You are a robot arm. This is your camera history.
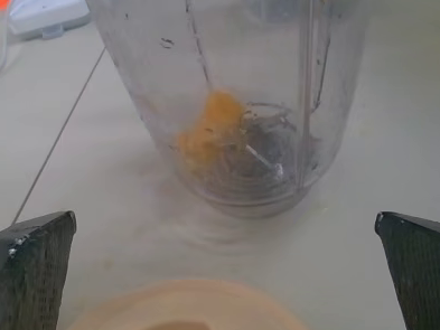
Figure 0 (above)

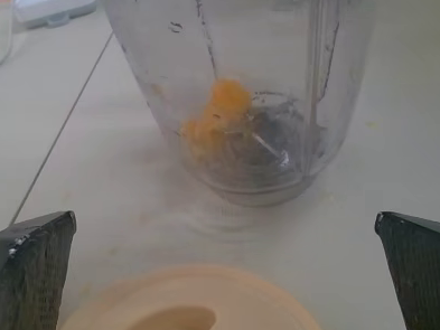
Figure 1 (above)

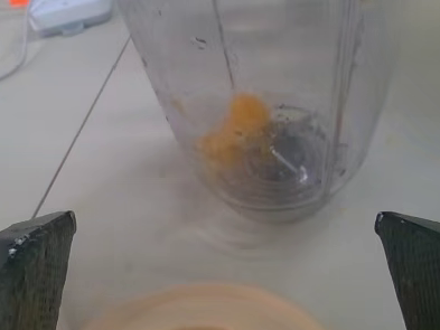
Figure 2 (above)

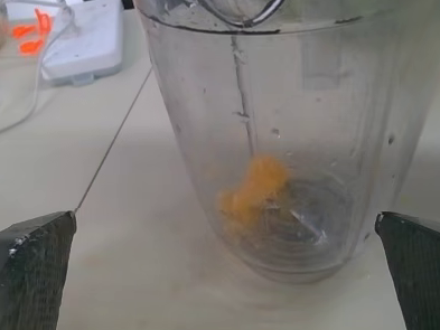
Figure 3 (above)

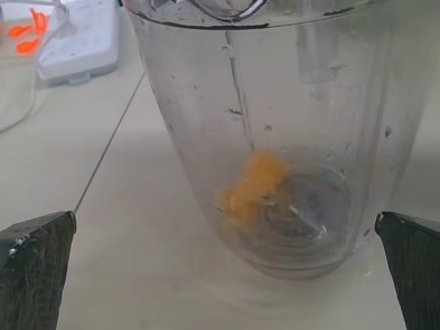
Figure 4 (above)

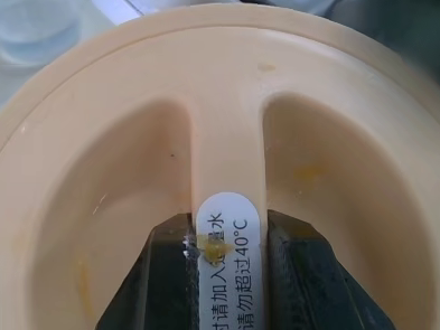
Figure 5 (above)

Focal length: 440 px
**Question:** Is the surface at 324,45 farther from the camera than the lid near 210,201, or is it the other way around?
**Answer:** surface at 324,45

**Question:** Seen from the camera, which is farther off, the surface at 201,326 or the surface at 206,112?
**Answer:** surface at 206,112

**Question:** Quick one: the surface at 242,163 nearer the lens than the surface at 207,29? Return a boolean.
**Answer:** True

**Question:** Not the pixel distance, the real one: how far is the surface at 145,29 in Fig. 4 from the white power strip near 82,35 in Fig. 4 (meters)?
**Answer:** 0.379

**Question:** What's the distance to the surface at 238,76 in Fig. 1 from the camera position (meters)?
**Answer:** 0.174

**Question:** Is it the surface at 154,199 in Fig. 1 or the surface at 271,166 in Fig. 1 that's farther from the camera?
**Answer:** surface at 154,199 in Fig. 1

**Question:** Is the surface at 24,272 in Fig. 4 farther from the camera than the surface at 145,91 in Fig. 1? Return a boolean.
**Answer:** False

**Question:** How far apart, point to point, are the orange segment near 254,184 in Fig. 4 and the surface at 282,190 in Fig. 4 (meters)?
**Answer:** 0.012

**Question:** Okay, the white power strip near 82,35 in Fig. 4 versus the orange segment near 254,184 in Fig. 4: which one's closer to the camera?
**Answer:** orange segment

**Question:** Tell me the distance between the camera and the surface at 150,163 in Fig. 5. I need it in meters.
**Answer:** 0.111

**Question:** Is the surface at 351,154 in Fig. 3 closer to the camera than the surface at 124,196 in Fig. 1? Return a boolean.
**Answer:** True

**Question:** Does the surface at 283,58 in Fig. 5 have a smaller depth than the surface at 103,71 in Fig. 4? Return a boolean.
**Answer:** True

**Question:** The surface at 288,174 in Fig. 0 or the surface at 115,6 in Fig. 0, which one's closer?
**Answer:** surface at 115,6 in Fig. 0

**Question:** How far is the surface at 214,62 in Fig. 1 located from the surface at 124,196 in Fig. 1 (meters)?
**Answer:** 0.134

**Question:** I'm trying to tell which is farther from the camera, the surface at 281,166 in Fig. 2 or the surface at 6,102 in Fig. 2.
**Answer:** surface at 6,102 in Fig. 2

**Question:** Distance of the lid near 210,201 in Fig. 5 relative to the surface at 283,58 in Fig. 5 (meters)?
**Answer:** 0.045

